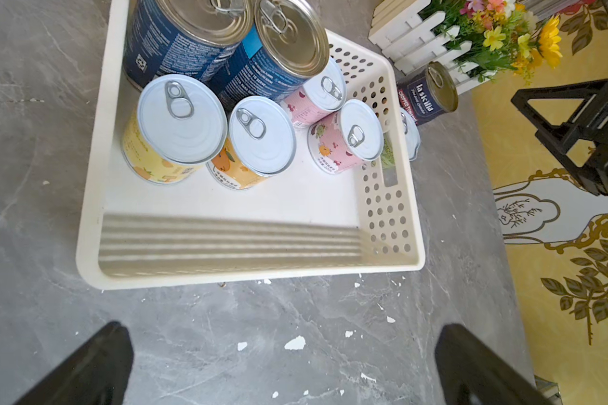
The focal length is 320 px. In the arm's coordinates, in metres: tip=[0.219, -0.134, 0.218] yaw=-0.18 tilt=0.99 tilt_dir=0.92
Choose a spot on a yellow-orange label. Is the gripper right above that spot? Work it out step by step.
Yellow-orange label: pixel (162, 172)
Spot straight below the gripper: (127, 311)
Error right in the picture ≈ 0.005 m
Error up in the picture ≈ 0.102 m
Picture right, in the arm's axes = (cos(yaw), sin(yaw)) = (cos(-0.18), sin(-0.18)) = (0.984, -0.179)
Picture up, in the arm's axes = (-sin(yaw), cos(yaw)) = (0.179, 0.984)
Move = error right × picture right + error up × picture up = 0.005 × (0.984, -0.179) + 0.102 × (0.179, 0.984) = (0.023, 0.099) m
Target = tip + move = (0.219, -0.134) + (0.023, 0.099) = (0.242, -0.035) m
Distance to move = √(0.023² + 0.099²) = 0.102 m
Lined up (within 0.02 m)? 0.102 ≥ 0.02, so no
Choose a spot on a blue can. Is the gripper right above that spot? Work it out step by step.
Blue can: pixel (191, 21)
Spot straight below the gripper: (127, 311)
Error right in the picture ≈ -0.006 m (measured parallel to the ground, though from here the point appears right of the landing spot)
Error up in the picture ≈ 0.188 m
Picture right, in the arm's axes = (cos(yaw), sin(yaw)) = (cos(-0.18), sin(-0.18)) = (0.984, -0.179)
Picture up, in the arm's axes = (-sin(yaw), cos(yaw)) = (0.179, 0.984)
Move = error right × picture right + error up × picture up = -0.006 × (0.984, -0.179) + 0.188 × (0.179, 0.984) = (0.028, 0.186) m
Target = tip + move = (0.219, -0.134) + (0.028, 0.186) = (0.247, 0.052) m
Distance to move = √(0.028² + 0.186²) = 0.188 m
Lined up (within 0.02 m)? 0.188 ≥ 0.02, so no
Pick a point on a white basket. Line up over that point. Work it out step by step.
White basket: pixel (310, 224)
Spot straight below the gripper: (127, 311)
Error right in the picture ≈ 0.193 m
Error up in the picture ≈ 0.084 m
Picture right, in the arm's axes = (cos(yaw), sin(yaw)) = (cos(-0.18), sin(-0.18)) = (0.984, -0.179)
Picture up, in the arm's axes = (-sin(yaw), cos(yaw)) = (0.179, 0.984)
Move = error right × picture right + error up × picture up = 0.193 × (0.984, -0.179) + 0.084 × (0.179, 0.984) = (0.205, 0.048) m
Target = tip + move = (0.219, -0.134) + (0.205, 0.048) = (0.424, -0.086) m
Distance to move = √(0.205² + 0.048²) = 0.211 m
Lined up before moving (within 0.02 m)? 0.211 ≥ 0.02, so no
